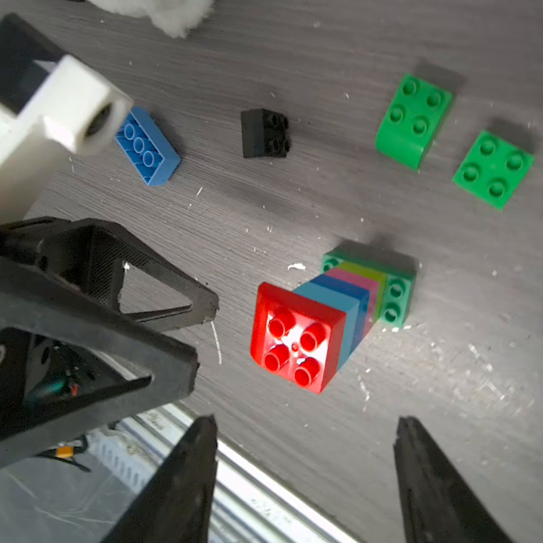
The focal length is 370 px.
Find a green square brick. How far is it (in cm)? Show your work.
Pixel: (493, 168)
Edges: (468, 153), (518, 184)
Apparent size = √((518 − 468)² + (184 − 153)²) = 59 px
Real size ≈ 3.2 cm
Distance from the camera = focal length × real size / apparent size = 370 × 3.2 / 59 = 20.1 cm
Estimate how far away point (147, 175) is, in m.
0.33
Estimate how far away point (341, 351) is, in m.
0.18
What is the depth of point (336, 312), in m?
0.17
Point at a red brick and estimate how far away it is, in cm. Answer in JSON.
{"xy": [296, 343], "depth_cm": 16.8}
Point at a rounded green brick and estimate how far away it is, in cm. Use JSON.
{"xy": [413, 126], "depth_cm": 22.5}
